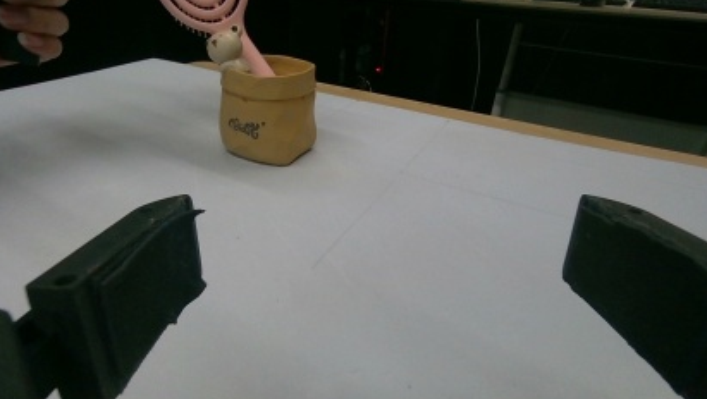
**Camera distance of the pouch near [269, 112]?**
~11.6 inches.

**If I'm looking through this camera, how far away is the point at [695, 250]?**
~2.6 inches.

**How far from the camera would you say the point at [387, 193] is?**
~11.4 inches.

**how much deeper in the frame is the point at [439, 104] than the point at [262, 165]**
~57.8 inches.

**What's the camera depth reading for the point at [116, 210]?**
~10.1 inches.

